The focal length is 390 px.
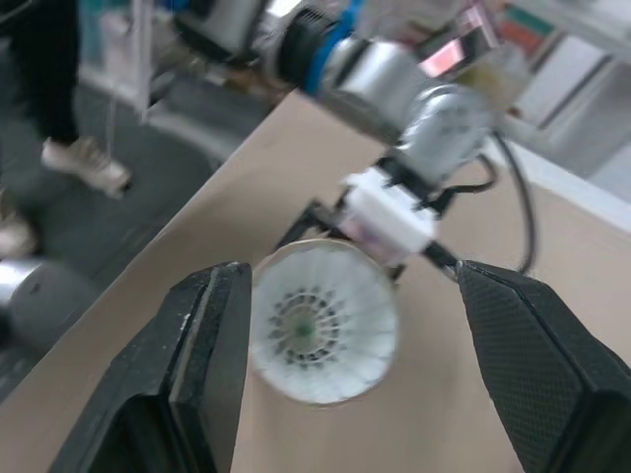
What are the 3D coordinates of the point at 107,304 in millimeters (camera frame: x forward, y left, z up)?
(271, 149, -48)

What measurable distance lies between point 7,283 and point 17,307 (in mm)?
26

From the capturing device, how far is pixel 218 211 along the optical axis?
0.35m

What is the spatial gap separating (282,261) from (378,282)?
44 millimetres

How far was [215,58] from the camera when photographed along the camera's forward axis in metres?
0.30

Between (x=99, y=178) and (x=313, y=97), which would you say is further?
(x=99, y=178)

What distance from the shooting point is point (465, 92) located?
0.24m

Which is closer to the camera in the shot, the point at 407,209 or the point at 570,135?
the point at 407,209

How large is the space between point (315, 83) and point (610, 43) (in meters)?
0.91

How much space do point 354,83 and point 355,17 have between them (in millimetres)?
52

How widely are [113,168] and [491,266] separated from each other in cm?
123.8

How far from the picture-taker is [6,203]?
3.186 ft

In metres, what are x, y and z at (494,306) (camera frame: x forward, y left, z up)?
(0.083, -0.038, -0.015)

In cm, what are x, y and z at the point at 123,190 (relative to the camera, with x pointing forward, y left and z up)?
(113.8, 57.5, 13.6)

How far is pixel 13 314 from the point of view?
33.2 cm

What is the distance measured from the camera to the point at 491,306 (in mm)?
84

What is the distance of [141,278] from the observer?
29.2cm

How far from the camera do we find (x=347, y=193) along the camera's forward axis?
208 mm

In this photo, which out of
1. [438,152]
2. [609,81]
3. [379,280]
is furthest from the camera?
[609,81]

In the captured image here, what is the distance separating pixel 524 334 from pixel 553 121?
4.181ft

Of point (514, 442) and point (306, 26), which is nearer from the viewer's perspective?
point (514, 442)

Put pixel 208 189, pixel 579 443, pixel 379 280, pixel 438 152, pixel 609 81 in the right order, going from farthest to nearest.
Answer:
pixel 609 81, pixel 208 189, pixel 438 152, pixel 379 280, pixel 579 443

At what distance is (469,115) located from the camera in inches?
9.61
